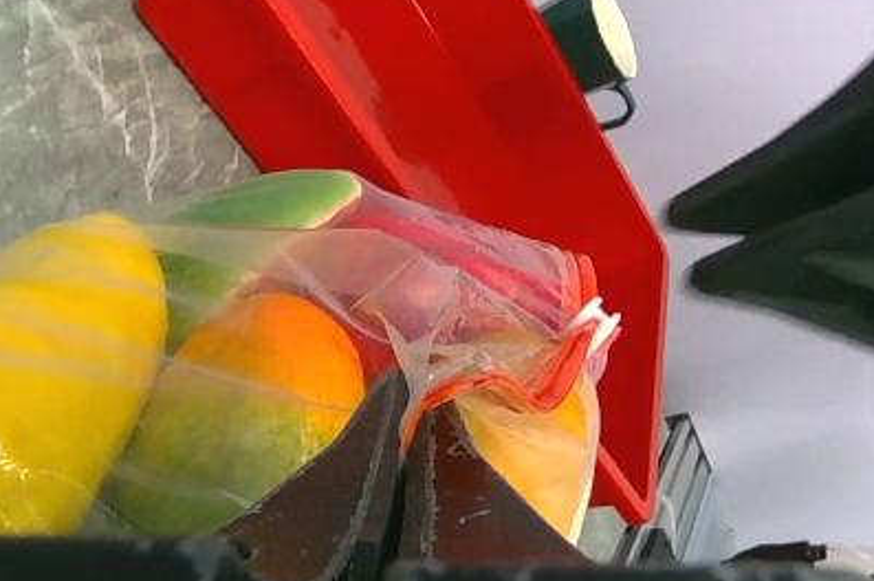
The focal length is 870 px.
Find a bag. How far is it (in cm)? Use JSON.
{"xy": [126, 377], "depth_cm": 19.0}
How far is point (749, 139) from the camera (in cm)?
80.3
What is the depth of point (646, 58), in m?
0.815
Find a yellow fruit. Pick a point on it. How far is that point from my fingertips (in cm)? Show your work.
Where the fingertips would meet: at (418, 396), depth: about 14.9 cm
Yellow fruit: at (258, 392), depth: about 18.9 cm
Forward = object depth - fingertip depth = 18.9 - 14.9 = 4.0 cm
Right of the fingertips: about -3.7 cm
Down from the fingertips: about 0.4 cm
Total distance = sqrt(forward^2 + right^2 + down^2) = sqrt(4.0^2 + (-3.7)^2 + 0.4^2) = 5.5 cm
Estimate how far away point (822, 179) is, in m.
0.299
